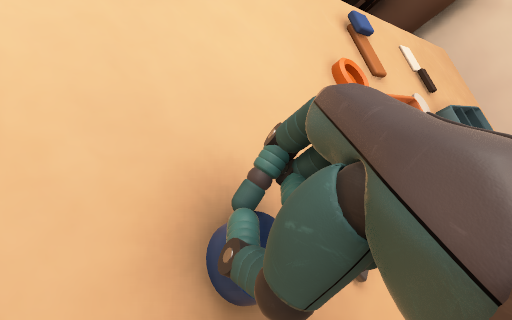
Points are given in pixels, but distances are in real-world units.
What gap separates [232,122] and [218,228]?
82mm

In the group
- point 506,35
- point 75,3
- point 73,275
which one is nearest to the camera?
point 73,275

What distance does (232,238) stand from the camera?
0.465 ft

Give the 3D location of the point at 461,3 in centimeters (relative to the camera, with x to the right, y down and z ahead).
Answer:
(66.8, -50.9, 101.9)

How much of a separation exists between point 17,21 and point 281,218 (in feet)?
0.570

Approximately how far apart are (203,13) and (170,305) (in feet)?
0.741

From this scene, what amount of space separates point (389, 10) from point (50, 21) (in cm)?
110.9

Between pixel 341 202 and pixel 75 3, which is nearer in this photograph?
pixel 341 202

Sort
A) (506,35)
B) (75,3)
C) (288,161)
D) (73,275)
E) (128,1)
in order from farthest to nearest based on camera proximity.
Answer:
(506,35)
(128,1)
(75,3)
(288,161)
(73,275)

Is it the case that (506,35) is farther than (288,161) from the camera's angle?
Yes

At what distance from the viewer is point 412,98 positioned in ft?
1.371

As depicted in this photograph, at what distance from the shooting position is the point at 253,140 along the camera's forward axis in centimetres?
23.4

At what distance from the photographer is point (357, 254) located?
8.2 cm

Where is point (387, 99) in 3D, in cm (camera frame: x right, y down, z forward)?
(4.2, -1.9, 10.0)

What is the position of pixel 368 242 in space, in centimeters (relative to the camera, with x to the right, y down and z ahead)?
(2.7, 2.0, 7.7)

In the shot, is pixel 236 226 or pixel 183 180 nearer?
pixel 236 226

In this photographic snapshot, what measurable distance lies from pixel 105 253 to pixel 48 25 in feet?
0.424

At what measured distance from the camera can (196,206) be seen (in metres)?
0.180

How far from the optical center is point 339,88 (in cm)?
11.7

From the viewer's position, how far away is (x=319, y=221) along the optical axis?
83mm

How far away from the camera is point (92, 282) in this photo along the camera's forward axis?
133 mm

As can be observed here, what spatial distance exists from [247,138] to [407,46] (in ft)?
1.867

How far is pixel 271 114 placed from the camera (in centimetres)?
26.2
